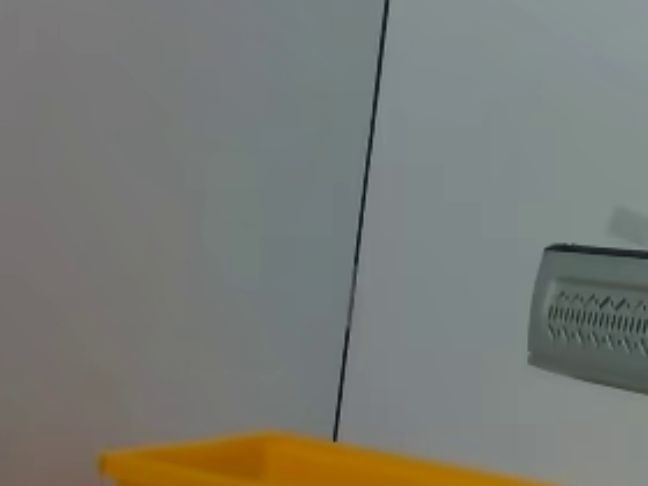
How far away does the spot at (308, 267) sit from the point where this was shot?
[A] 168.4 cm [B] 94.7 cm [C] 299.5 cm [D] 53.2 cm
[B] 94.7 cm
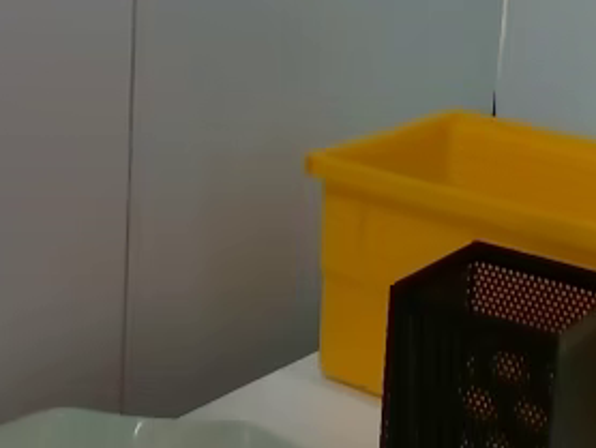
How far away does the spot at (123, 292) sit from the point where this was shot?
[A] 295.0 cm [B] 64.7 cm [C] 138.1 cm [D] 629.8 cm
[B] 64.7 cm
